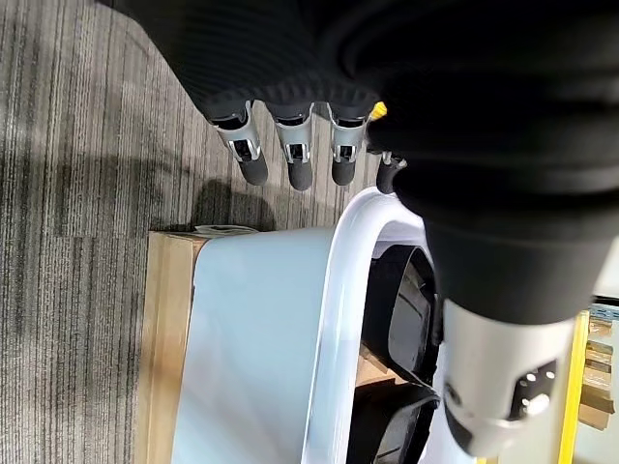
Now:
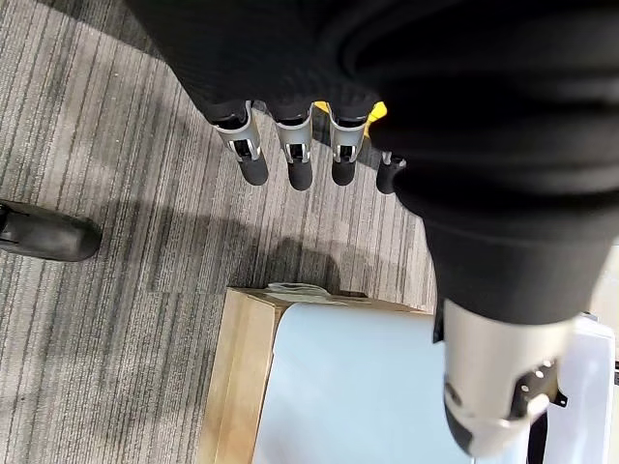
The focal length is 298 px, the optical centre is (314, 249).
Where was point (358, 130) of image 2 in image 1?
on the gripper
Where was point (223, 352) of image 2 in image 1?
[151, 293]
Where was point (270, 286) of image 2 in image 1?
[197, 229]
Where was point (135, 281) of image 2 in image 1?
[40, 226]
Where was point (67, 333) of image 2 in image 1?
out of view
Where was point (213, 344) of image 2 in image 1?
[141, 287]
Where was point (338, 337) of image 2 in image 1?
[243, 259]
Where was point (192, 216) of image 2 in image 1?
[97, 155]
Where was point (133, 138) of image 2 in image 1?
[12, 65]
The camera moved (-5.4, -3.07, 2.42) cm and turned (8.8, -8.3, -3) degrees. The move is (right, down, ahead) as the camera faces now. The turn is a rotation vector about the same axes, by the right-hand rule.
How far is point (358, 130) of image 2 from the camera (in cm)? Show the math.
Same point in image 1: it moves with the camera, so can't triangulate
Depth: about 14.0 cm
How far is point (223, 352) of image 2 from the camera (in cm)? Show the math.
Same point in image 1: (151, 293)
Lens distortion: small
Without the rotation = (151, 293) rotated by (-8.8, 8.3, 3) degrees = (196, 329)
Disparity in x = 196 - 223 = -27 px
Pixels from centre = 196 - 314 = -118 px
Depth = (focal length * move right - pixels from centre * move ahead) / disparity = (298 * (-5.4) - (-118) * 2.42) / (-27) = (-1609.2 - (-285.56)) / (-27) = -1323.64 / (-27) = 49.0 cm
